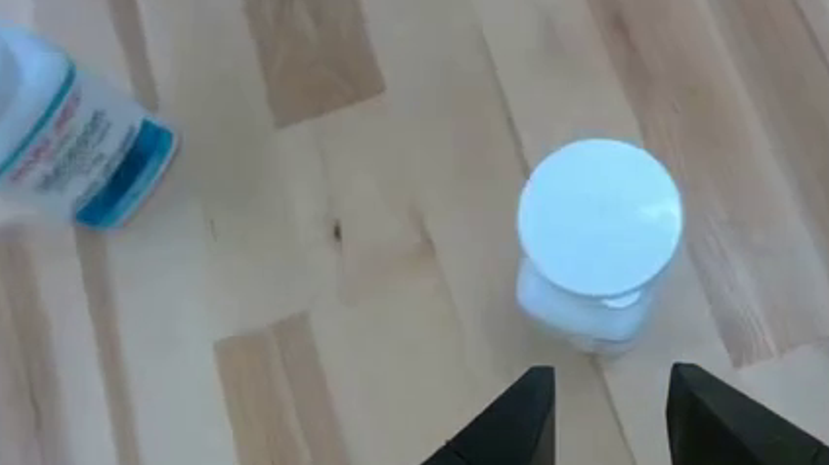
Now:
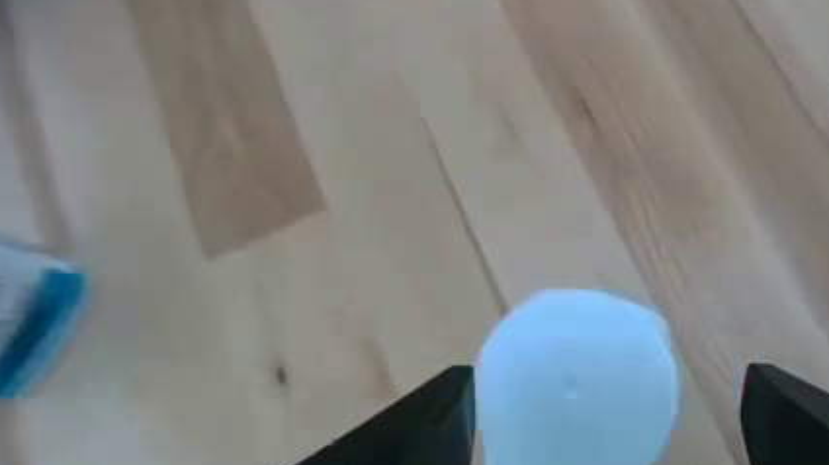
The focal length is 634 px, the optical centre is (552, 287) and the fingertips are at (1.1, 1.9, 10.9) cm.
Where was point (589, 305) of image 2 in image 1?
[618, 153]
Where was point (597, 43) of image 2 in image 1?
out of view
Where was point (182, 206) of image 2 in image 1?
[259, 79]
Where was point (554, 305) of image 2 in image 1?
[591, 145]
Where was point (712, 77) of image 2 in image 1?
[738, 7]
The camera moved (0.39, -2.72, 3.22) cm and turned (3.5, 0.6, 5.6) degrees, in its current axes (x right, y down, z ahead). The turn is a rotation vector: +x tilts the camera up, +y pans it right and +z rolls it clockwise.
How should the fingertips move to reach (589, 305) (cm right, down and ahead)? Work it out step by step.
Same point in image 1: (618, 153)
Lens distortion: small
Corrected for the turn = (618, 153) rotated by (-3.5, -0.6, -5.6) degrees = (599, 188)
Parallax in y = 188 − 305 = -117 px
Pixels from centre = 188 − 287 = -99 px
Depth = (focal length × move down − pixels from centre × move ahead) ÷ parallax = (634 × (-2.72) − (-99) × 3.22) ÷ (-117) = (-1724.48 − (-318.78)) ÷ (-117) = -1405.7 ÷ (-117) = 12.0 cm
Right of the camera = (x − centre x) × depth ÷ focal length = (589 − 552) × 12.0 ÷ 634 = 0.7 cm
Down from the camera = (y − centre y) × depth ÷ focal length = (305 − 287) × 12.0 ÷ 634 = 0.3 cm
Offset = (right, down, depth) − fingertips = (0.7, 0.3, 12.0) − (1.1, 1.9, 10.9) = (-0.4, -1.6, 1.1) cm
Would closing now pinch that exact spot? no
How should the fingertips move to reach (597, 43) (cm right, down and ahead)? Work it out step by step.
Same point in image 1: out of view, so can't triangulate
Depth by eye ≈ 23.0 cm
Right of the camera = (x − centre x) × depth ÷ focal length = (597 − 552) × 23.0 ÷ 634 = 1.6 cm
Down from the camera = (y − centre y) × depth ÷ focal length = (43 − 287) × 23.0 ÷ 634 = -8.9 cm
Offset = (right, down, depth) − fingertips = (1.6, -8.9, 23.0) − (1.1, 1.9, 10.9) = (0.5, -10.8, 12.1) cm
Would closing now pinch that exact spot? no
